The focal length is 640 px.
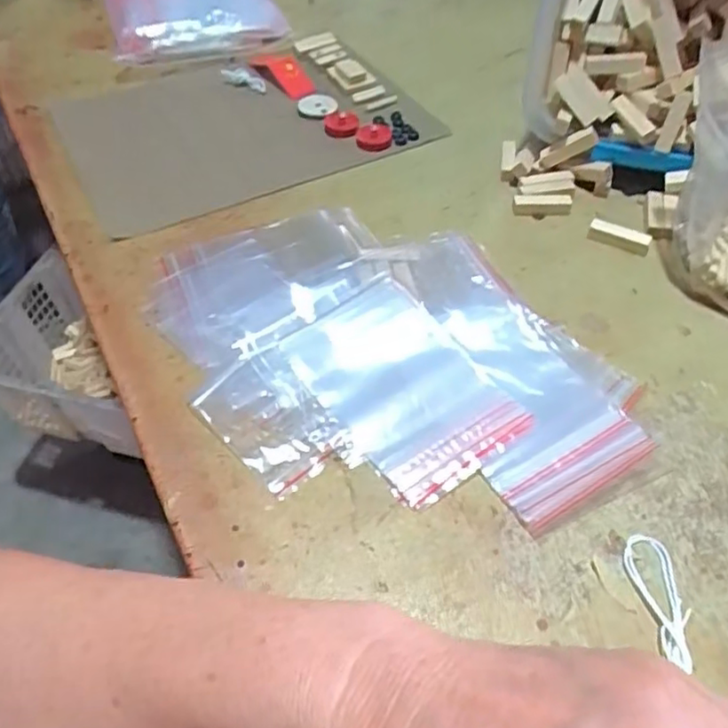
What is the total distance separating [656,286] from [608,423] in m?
0.128

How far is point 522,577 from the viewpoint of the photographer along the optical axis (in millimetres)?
297

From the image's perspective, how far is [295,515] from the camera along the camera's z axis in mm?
318

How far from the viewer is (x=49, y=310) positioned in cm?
102.3

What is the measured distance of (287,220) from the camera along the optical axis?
474 mm

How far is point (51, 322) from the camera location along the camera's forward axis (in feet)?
3.414

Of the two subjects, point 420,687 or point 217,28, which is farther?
point 217,28

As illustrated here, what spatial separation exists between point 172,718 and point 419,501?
0.150 metres

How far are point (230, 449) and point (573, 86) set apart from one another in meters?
0.362

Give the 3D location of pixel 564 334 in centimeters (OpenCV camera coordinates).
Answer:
(12.1, -1.8, 38.8)

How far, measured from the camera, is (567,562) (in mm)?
300

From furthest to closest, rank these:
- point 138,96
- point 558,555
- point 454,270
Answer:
1. point 138,96
2. point 454,270
3. point 558,555

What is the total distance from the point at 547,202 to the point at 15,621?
1.355 ft

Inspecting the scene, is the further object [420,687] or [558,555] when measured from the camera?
[558,555]

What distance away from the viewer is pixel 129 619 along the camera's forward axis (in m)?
0.241

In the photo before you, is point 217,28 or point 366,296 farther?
point 217,28

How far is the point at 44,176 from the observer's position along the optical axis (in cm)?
49.0

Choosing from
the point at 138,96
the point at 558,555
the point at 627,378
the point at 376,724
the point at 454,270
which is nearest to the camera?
the point at 376,724

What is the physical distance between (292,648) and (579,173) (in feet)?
1.342

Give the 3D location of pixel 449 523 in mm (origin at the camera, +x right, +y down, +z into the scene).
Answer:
(42, 78, 314)

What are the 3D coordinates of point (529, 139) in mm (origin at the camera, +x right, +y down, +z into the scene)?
(132, -179, 513)

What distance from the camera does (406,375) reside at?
1.209 feet

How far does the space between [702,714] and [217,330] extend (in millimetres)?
314
